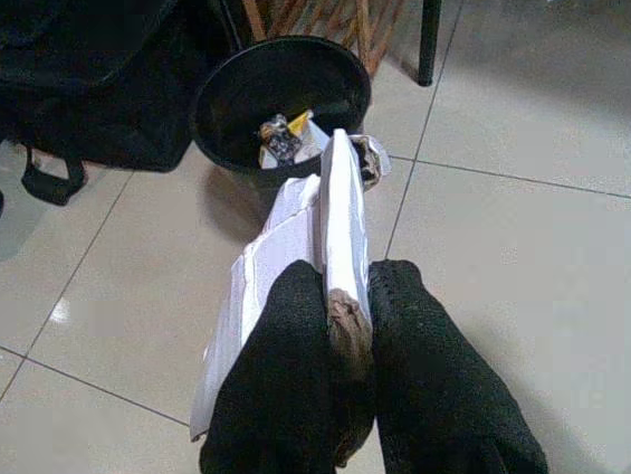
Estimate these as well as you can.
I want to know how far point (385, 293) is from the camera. About 75 millimeters.
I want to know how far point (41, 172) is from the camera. About 952 millimeters.
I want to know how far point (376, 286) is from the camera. About 77 millimeters.
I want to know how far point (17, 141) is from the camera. About 1012 millimeters.
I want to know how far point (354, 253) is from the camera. About 82 millimeters.
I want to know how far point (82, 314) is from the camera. About 816 millimeters.
